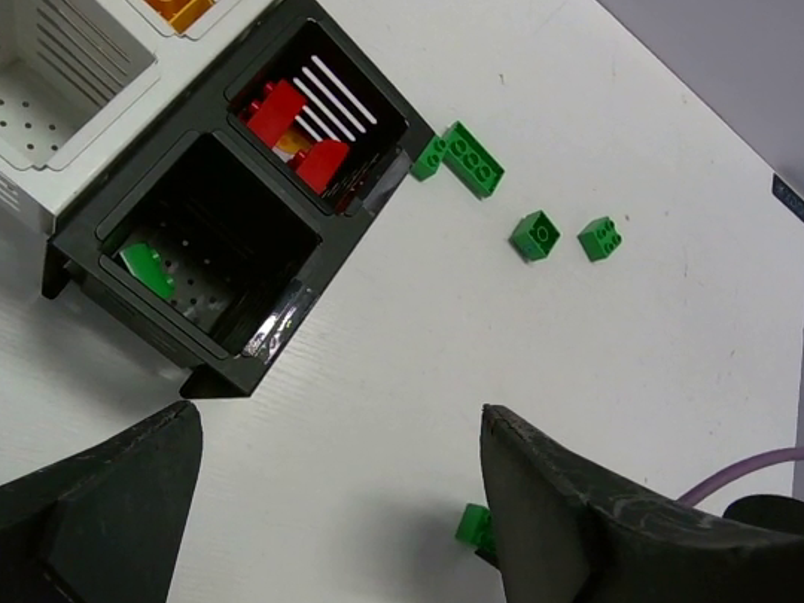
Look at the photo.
The Euclidean distance from the gripper fingertips to the black container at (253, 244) is 8 in.
The Euclidean distance from the gripper fingertips to the white bin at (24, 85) is 12 in.
The Euclidean distance from the gripper fingertips to the green lego at (535, 237) is 17 in.
